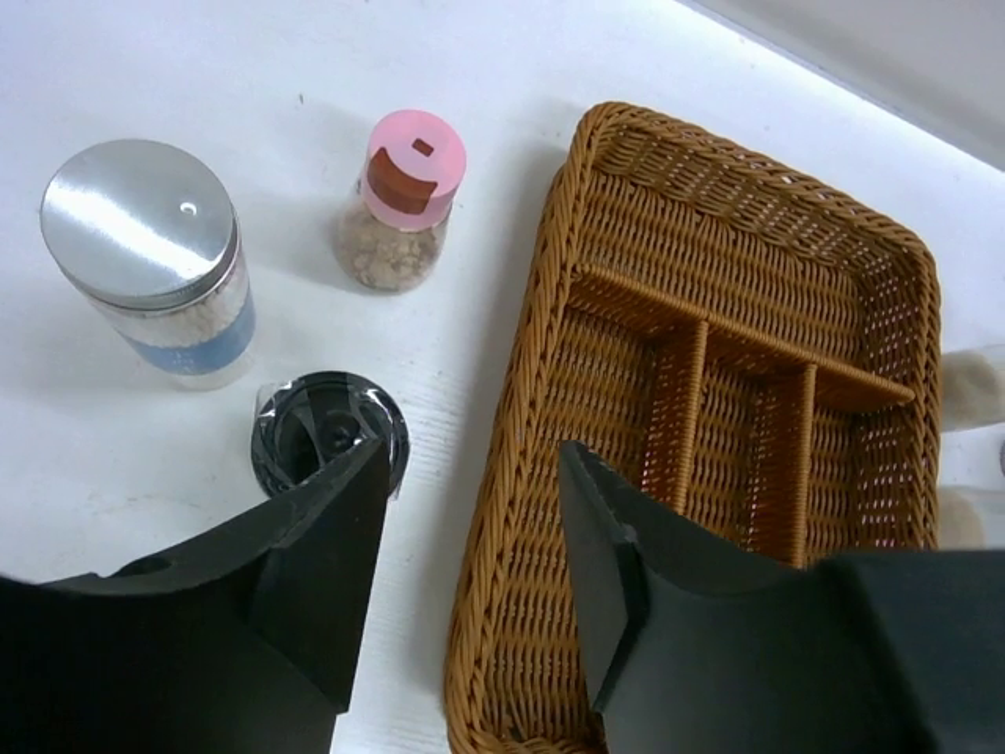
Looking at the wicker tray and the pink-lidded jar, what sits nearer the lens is the pink-lidded jar.
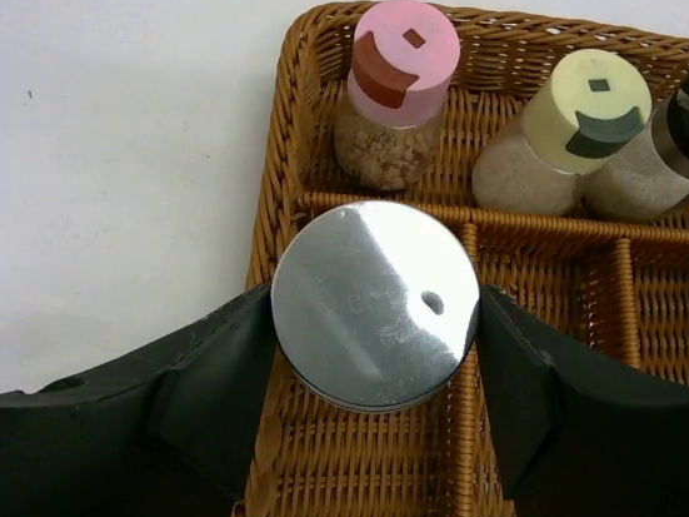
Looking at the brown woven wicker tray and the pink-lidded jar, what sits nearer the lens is the pink-lidded jar.
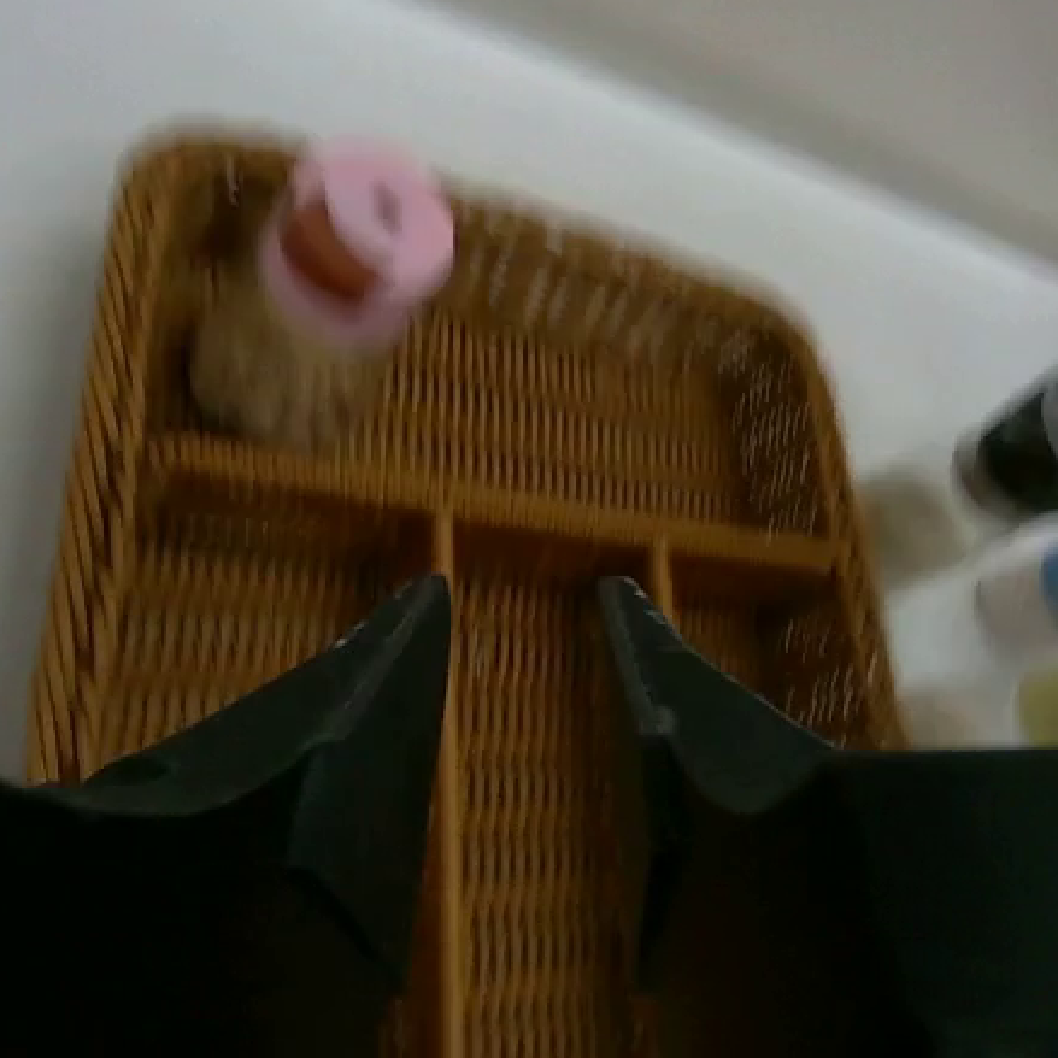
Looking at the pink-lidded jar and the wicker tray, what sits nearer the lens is the pink-lidded jar.
